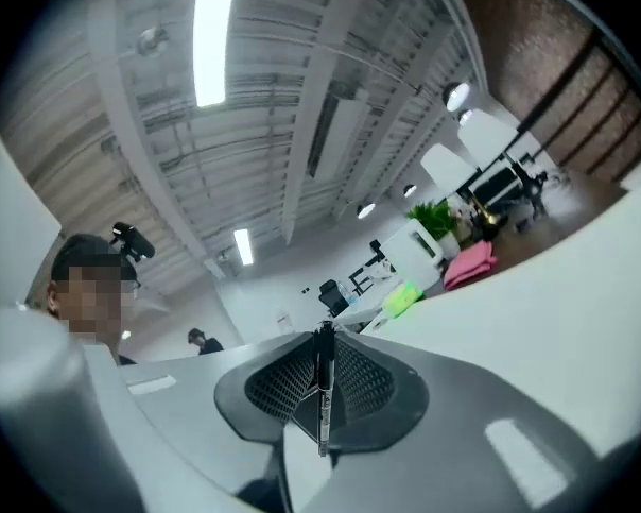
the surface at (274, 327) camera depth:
3.3 meters
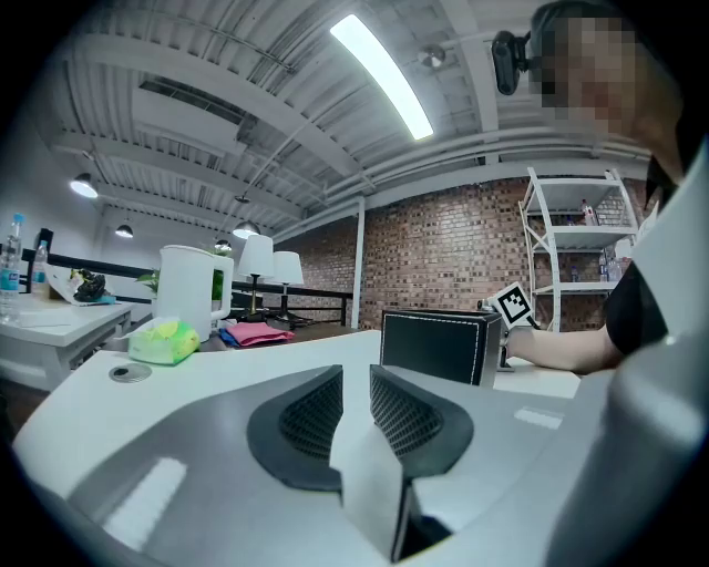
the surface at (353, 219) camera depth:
2.9 meters
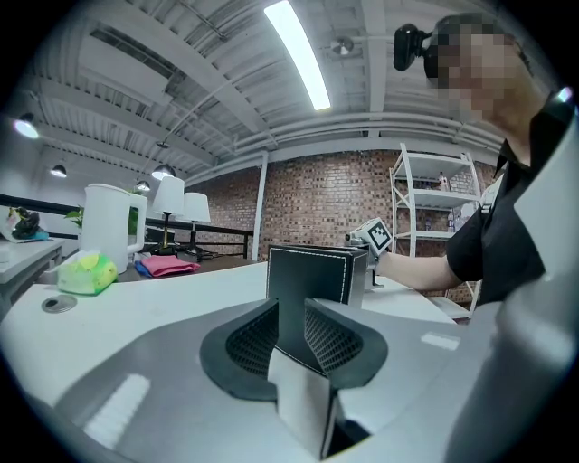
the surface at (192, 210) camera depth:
0.7 meters
